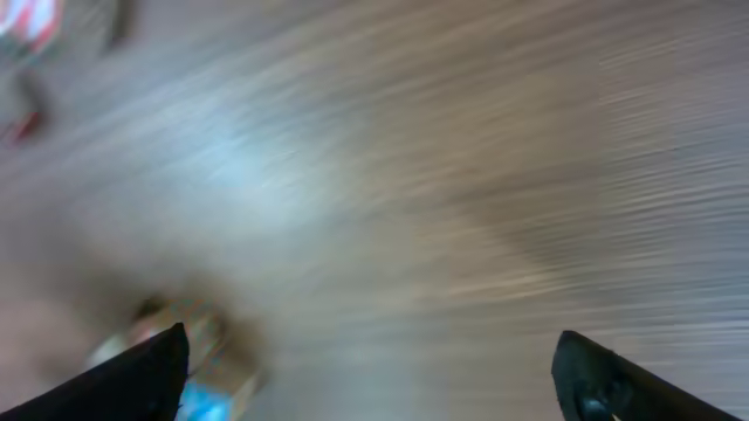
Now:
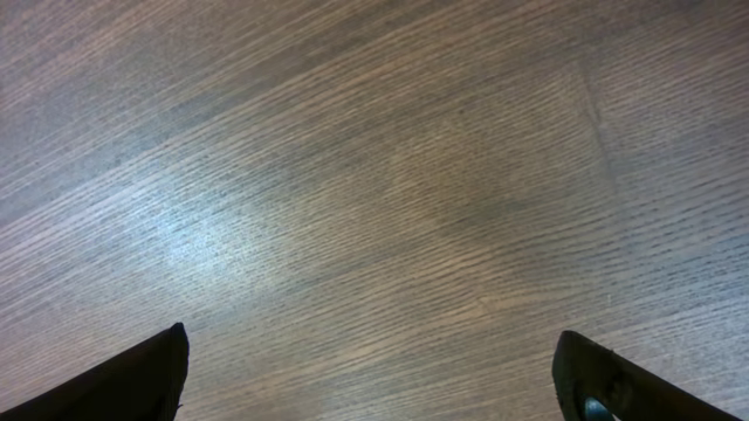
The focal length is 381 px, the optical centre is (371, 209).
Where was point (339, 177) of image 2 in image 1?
[559, 67]
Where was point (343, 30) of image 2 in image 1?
out of view
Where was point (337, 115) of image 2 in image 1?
out of view
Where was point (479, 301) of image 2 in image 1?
[695, 243]
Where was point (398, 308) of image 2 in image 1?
[588, 234]
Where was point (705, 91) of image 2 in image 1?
out of view
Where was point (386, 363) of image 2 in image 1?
[554, 293]
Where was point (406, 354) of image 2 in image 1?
[582, 288]
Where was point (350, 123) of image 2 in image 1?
out of view
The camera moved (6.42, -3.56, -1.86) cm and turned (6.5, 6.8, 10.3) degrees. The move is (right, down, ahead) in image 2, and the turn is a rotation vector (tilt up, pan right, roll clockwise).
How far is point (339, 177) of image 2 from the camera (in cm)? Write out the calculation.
Match in image 1: (559, 67)
Lens distortion: small
With the camera's turn undone = (559, 67) rotated by (-6.5, -6.8, -10.3) degrees = (478, 95)
Parallax in x = 478 - 339 = 139 px
Pixels from centre = 478 - 371 = 107 px
Depth = (focal length × move right - pixels from centre × move ahead) / parallax = (381 × 6.42 - 107 × (-1.86)) / 139 = (2446.02 - (-199.02)) / 139 = 2645.04 / 139 = 19.0 cm
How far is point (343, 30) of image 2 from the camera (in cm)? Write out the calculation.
Match in image 1: out of view, so can't triangulate
Depth by eye ≈ 17.8 cm
